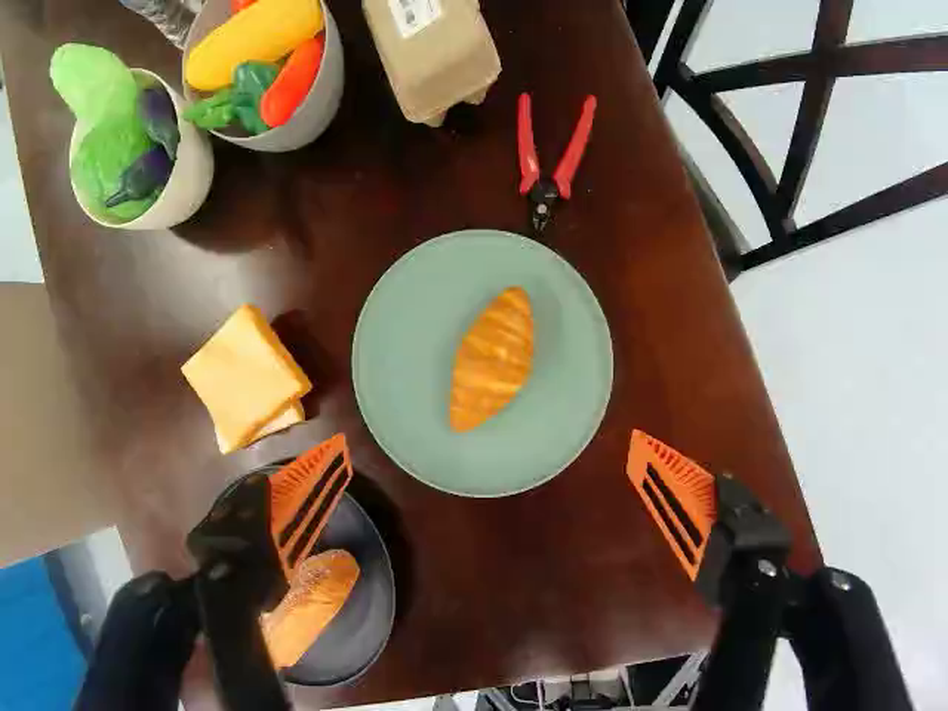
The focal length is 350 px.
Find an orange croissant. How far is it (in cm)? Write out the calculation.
Location: (492, 359)
Edges: (488, 417), (497, 296)
Span in the image = sqrt((497 - 488)^2 + (417 - 296)^2) = 121 px
Real span: about 11.0 cm
Depth = focal length * real span / span in the image = 350 * 11.0 / 121 = 31.8 cm
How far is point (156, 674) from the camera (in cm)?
8.5
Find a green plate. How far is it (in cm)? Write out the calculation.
Location: (408, 430)
Edges: (482, 230), (482, 496)
Span in the image = 496 - 230 = 266 px
Real span: about 25.6 cm
Depth = focal length * real span / span in the image = 350 * 25.6 / 266 = 33.7 cm
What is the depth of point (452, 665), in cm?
37.9
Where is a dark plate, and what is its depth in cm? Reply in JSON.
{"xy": [375, 630], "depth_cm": 38.4}
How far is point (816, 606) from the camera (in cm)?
9.8
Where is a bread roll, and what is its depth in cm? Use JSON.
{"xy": [314, 605], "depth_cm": 34.0}
